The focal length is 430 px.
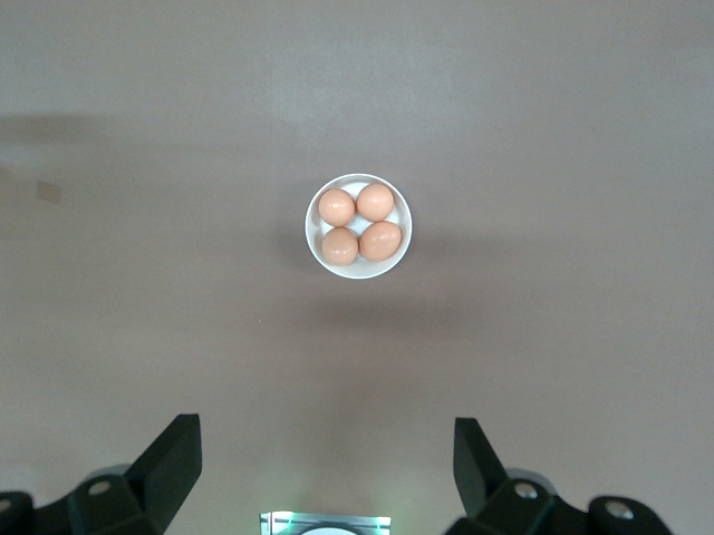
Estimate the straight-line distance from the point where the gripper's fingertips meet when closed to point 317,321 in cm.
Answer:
40.3

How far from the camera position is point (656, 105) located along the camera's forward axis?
48.3 cm

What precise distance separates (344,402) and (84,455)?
0.395 meters

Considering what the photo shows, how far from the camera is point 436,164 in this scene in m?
0.508

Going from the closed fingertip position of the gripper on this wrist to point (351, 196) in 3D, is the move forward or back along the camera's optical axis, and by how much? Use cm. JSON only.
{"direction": "forward", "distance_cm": 32.3}

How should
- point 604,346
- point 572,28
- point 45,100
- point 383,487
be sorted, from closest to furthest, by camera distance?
point 572,28 → point 45,100 → point 604,346 → point 383,487

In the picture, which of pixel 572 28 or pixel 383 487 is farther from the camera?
pixel 383 487

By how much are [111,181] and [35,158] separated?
0.094m

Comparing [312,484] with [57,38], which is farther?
[312,484]

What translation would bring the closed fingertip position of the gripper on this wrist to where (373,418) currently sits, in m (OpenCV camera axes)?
(0.029, 0.148, 0.435)

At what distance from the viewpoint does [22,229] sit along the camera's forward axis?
0.543 metres

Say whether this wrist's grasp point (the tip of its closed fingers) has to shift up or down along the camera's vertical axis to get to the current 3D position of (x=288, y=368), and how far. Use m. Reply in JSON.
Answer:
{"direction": "down", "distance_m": 0.074}

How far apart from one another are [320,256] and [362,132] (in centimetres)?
15.3

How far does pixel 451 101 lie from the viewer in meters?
0.489

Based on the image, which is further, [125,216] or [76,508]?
[125,216]

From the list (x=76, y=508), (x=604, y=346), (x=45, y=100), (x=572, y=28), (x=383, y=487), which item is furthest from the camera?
(x=383, y=487)

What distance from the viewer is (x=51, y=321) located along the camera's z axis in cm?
57.5

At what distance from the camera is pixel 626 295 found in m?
0.543

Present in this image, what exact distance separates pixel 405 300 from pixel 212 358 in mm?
271

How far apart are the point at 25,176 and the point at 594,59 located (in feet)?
2.240

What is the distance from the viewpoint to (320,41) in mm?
477

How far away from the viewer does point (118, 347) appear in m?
0.582

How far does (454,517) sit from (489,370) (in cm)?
24.1

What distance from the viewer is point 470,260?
1.762ft

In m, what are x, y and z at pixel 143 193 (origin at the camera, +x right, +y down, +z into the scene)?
(-0.266, -0.093, 0.527)

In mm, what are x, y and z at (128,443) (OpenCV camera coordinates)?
(-335, 252, 620)

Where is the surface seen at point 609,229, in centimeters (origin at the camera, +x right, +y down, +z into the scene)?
(30.4, -4.9, 52.1)
